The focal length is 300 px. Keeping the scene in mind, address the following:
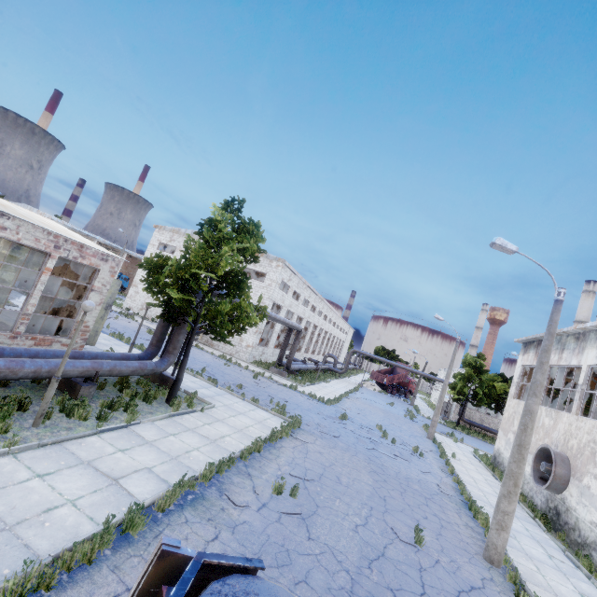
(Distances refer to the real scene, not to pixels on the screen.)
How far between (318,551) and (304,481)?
3085 mm

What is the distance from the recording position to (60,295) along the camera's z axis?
13.8 metres

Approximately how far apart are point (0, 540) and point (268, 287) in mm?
27619

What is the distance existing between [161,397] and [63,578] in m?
8.75

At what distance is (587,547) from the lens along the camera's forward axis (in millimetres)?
11688

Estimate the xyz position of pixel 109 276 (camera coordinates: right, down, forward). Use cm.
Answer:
(-841, -98, 1329)

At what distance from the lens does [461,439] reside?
28938 millimetres

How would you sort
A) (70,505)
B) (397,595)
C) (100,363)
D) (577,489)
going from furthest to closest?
1. (577,489)
2. (100,363)
3. (397,595)
4. (70,505)

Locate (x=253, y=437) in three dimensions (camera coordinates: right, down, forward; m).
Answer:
(-1.84, 5.64, 12.16)

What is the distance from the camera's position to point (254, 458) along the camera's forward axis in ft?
33.9

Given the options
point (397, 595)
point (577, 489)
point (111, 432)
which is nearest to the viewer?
point (397, 595)

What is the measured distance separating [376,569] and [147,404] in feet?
30.2

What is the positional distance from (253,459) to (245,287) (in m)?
6.94

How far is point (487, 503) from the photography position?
1431cm

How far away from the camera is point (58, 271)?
14.2 meters

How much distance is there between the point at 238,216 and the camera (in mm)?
13695

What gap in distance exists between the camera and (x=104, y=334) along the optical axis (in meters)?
20.5

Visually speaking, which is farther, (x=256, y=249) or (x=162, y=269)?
(x=256, y=249)

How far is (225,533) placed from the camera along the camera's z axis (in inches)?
254

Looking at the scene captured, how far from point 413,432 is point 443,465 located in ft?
26.0

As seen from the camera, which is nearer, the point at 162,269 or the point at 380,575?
the point at 380,575

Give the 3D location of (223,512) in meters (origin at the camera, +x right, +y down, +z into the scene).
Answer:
(-1.78, 5.07, 7.07)

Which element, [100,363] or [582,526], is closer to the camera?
[100,363]
